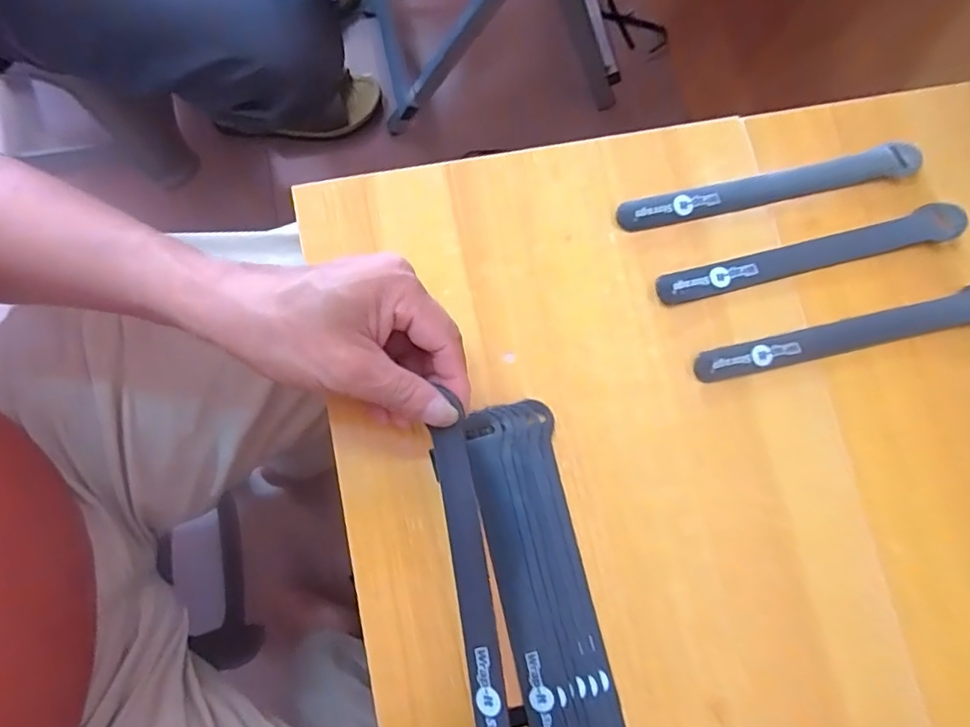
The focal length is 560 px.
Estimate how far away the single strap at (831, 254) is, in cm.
35.1
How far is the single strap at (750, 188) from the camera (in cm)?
36.0
